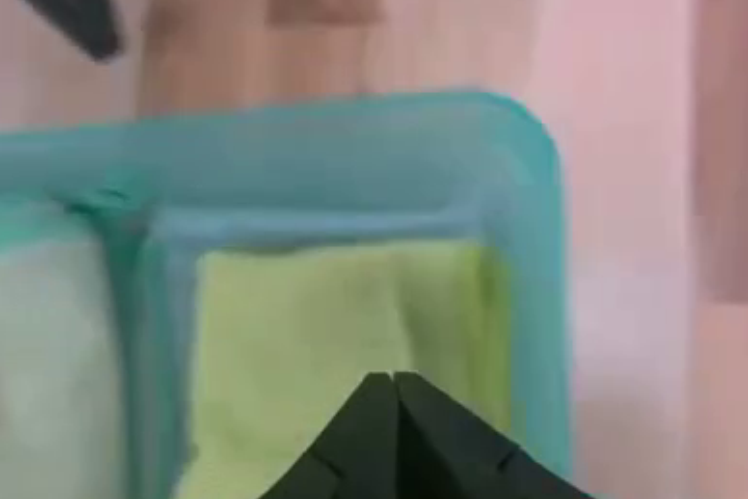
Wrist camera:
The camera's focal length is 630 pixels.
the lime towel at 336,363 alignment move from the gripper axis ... 0.8cm left, 2.0cm down
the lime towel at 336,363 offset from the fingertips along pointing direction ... 5.1cm
